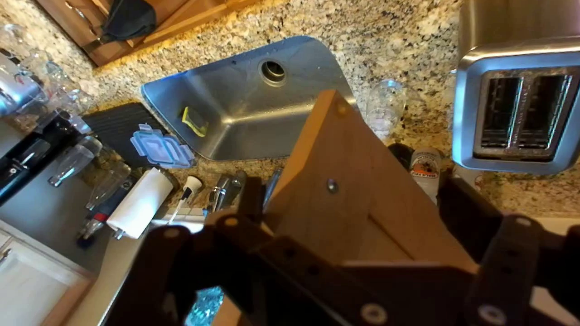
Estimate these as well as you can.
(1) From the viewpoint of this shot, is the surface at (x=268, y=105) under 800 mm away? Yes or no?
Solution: No
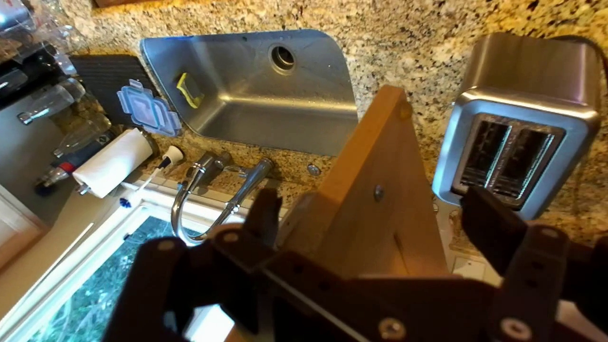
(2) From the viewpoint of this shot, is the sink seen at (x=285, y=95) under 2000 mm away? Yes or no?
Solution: Yes
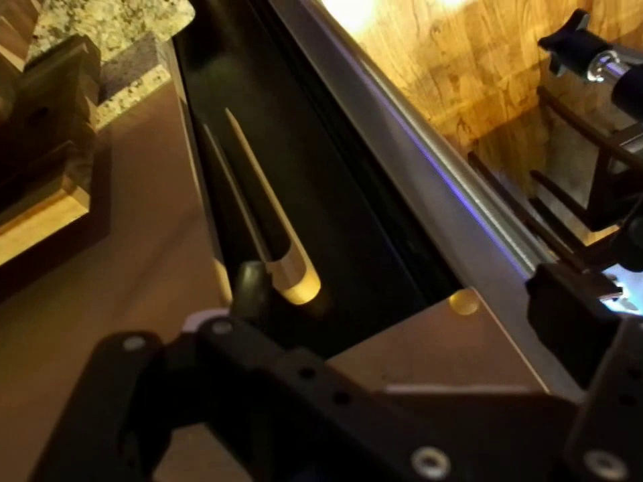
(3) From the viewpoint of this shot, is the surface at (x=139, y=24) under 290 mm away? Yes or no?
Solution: No
